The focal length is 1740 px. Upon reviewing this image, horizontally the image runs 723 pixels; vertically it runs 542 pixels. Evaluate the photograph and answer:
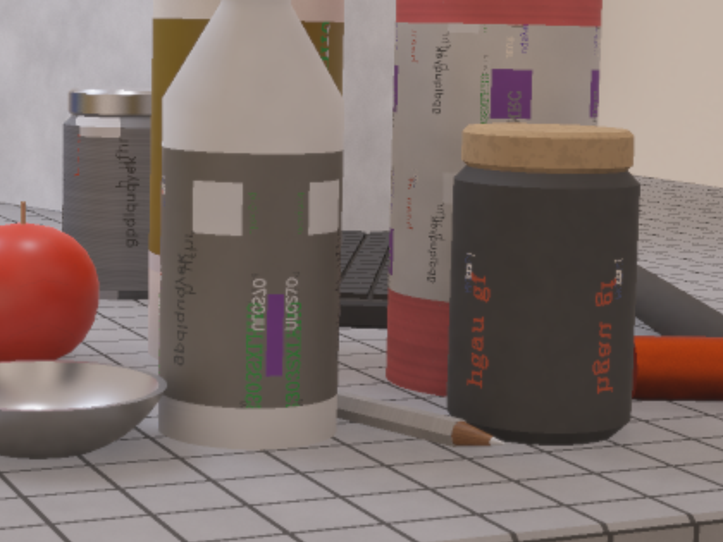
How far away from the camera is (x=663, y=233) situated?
1.370 meters

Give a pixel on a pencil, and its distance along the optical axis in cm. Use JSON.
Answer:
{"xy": [410, 422], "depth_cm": 65.3}

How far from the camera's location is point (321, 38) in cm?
77.0

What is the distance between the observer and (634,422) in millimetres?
695

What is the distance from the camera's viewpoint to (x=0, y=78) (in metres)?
1.431

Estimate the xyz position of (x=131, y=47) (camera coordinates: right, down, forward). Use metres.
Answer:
(-0.173, -0.169, 1.302)

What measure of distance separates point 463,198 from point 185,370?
0.400 feet

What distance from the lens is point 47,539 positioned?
0.513 m

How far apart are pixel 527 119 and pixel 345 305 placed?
0.209 metres

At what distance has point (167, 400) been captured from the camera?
0.644 metres

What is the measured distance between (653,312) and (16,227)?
32.2 cm

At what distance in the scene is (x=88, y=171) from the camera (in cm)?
94.9

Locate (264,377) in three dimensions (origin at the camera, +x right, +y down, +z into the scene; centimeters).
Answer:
(-3.5, 3.8, 62.7)

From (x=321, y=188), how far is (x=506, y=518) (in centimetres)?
14.5

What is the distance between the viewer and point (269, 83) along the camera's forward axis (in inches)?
24.30
